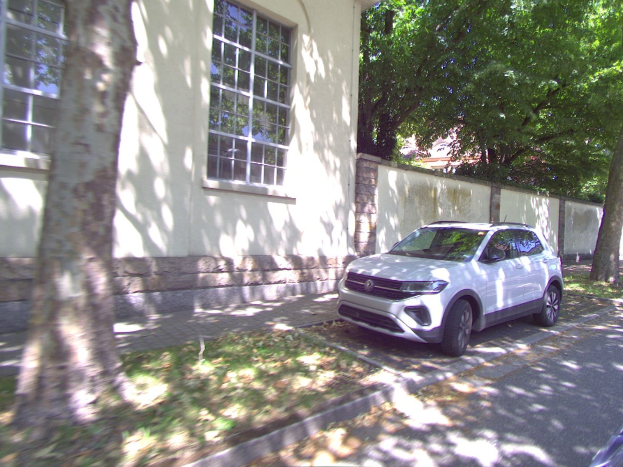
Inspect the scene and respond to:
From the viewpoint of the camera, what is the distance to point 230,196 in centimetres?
691

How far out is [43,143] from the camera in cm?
541

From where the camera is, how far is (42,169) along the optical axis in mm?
5199

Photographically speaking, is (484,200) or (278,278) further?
(484,200)

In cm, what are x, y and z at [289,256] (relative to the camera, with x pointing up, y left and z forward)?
(-44, 43, 754)

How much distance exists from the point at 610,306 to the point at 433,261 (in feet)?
17.8

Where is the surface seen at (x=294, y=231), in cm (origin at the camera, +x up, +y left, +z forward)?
(3, 34, 779)

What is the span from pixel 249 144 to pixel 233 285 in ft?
8.29

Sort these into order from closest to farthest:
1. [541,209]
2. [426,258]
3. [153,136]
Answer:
[426,258], [153,136], [541,209]

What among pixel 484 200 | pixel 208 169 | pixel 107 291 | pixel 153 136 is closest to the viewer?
pixel 107 291

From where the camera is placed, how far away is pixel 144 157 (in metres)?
5.95

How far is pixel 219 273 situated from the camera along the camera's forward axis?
665 cm

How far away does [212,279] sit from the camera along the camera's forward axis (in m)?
6.57

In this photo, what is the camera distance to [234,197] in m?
6.96

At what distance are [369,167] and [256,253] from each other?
340 centimetres

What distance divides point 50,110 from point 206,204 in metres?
2.51

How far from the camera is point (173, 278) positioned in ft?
20.2

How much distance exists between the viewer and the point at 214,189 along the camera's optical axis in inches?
264

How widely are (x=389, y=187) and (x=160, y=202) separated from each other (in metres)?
5.41

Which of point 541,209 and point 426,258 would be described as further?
point 541,209

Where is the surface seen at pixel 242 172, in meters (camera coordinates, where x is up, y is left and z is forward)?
(1.13, 1.32, 7.50)

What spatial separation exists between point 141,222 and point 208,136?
80.0 inches

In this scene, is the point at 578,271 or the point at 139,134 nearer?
the point at 139,134
